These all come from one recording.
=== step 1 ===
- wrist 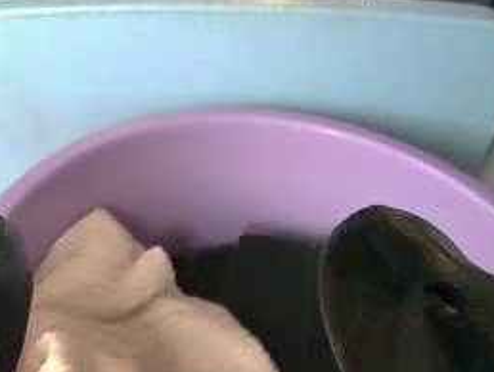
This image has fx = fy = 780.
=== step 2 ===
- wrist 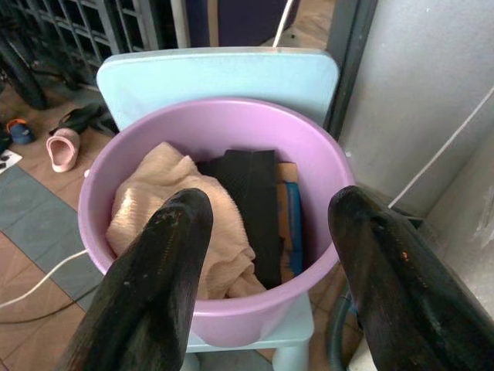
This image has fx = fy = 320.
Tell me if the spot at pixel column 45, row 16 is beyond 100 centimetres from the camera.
yes
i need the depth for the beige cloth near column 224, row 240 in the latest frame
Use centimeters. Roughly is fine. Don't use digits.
thirty-nine centimetres
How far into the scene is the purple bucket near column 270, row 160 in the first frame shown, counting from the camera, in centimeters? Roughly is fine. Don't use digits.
fifty centimetres
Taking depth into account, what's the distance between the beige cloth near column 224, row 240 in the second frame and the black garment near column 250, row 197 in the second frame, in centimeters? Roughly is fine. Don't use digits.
eight centimetres
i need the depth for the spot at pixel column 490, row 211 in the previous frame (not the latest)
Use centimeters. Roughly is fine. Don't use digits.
forty-six centimetres
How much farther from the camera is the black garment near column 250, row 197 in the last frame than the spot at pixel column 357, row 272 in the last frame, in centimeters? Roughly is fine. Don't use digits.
thirty-six centimetres
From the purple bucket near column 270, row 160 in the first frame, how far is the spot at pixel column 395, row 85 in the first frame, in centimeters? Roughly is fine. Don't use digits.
nine centimetres
